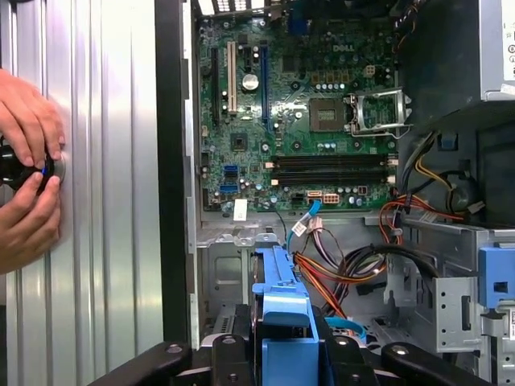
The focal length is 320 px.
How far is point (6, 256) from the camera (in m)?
0.378
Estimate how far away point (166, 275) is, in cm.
24.4
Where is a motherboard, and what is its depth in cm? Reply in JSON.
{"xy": [279, 148], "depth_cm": 39.8}
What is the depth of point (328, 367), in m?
0.100
